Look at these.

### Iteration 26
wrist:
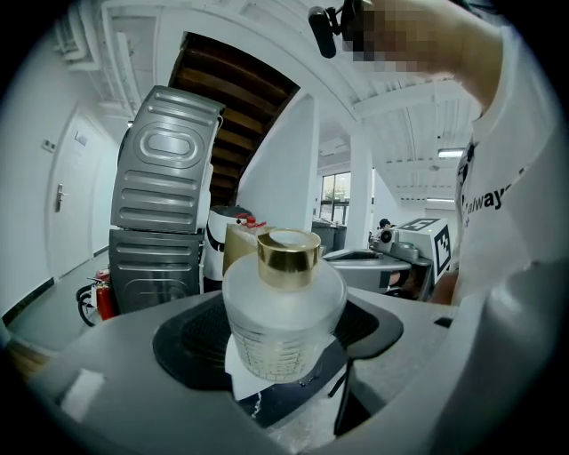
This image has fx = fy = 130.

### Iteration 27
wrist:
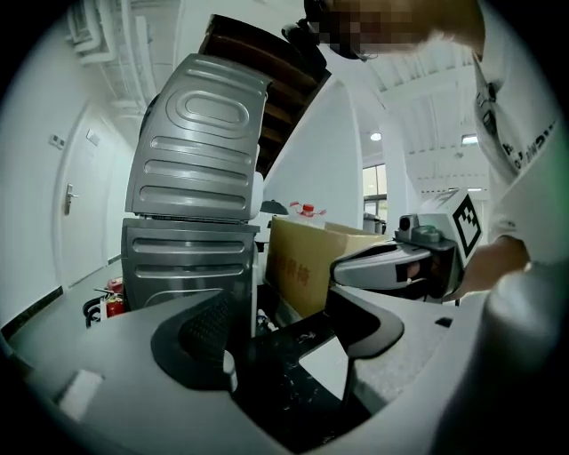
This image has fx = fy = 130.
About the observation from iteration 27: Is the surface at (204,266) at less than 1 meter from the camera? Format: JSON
{"estimate": true}
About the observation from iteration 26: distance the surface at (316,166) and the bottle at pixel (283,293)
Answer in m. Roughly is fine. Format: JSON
{"estimate_m": 1.3}
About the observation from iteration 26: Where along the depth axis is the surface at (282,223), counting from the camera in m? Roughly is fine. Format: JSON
{"estimate_m": 1.3}
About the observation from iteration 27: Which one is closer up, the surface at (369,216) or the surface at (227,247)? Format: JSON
{"estimate": "surface at (227,247)"}
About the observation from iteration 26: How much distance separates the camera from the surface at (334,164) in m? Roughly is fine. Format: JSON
{"estimate_m": 5.3}
